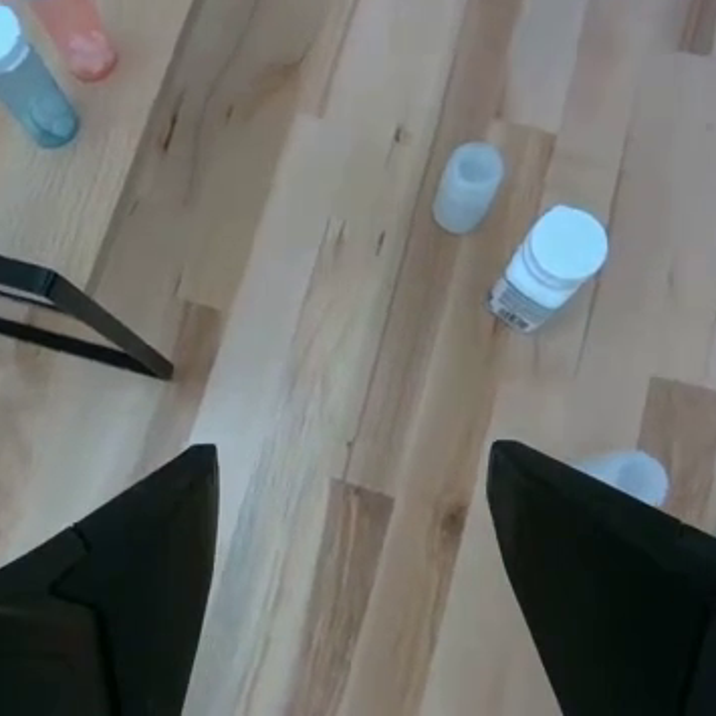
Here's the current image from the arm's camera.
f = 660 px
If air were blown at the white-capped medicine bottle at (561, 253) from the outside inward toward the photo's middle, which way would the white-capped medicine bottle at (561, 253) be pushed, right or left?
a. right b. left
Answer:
b
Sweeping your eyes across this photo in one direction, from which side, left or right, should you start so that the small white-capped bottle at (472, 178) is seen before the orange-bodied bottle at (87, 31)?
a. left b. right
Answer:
b
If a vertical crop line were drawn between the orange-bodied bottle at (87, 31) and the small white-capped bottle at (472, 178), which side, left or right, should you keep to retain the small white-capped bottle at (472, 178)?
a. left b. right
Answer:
b
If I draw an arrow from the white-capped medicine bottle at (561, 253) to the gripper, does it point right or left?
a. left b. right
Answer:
a
